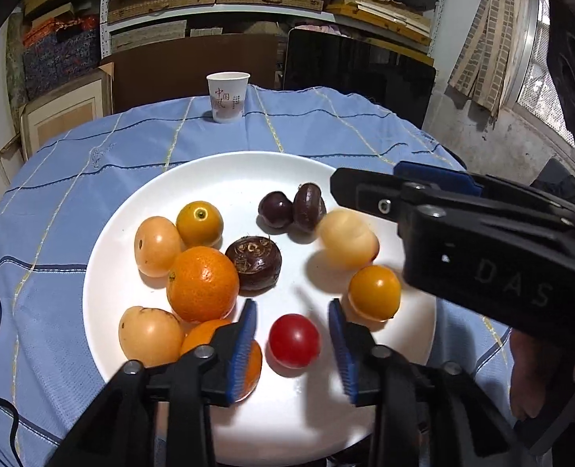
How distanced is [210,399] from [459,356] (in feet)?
0.642

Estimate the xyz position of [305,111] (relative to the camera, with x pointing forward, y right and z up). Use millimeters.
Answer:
(447, 35, 246)

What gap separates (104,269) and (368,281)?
184mm

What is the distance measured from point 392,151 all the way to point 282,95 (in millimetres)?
306

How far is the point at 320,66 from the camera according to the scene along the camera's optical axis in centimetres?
101.0

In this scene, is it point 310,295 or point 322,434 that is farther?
point 310,295

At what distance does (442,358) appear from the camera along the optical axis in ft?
0.481

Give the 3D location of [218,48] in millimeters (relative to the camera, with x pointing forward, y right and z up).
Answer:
(889, -333, 894)

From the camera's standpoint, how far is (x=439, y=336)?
161mm

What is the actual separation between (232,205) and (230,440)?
0.617 feet

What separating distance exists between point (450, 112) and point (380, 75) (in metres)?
0.563

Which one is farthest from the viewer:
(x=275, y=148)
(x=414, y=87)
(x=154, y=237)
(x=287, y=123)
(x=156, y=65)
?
(x=414, y=87)

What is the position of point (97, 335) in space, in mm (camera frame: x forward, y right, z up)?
(104, -115, -59)

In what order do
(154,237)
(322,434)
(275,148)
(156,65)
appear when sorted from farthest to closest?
(156,65) > (275,148) > (154,237) > (322,434)

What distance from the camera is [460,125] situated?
3.800ft

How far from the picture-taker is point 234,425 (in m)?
0.101

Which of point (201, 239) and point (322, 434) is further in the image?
point (201, 239)

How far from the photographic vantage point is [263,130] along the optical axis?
0.375 metres

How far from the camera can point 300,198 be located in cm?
19.1

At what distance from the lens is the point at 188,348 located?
102 millimetres

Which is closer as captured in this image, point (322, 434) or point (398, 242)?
point (322, 434)

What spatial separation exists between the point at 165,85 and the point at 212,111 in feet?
2.863

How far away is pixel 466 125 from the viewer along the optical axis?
111.6 cm
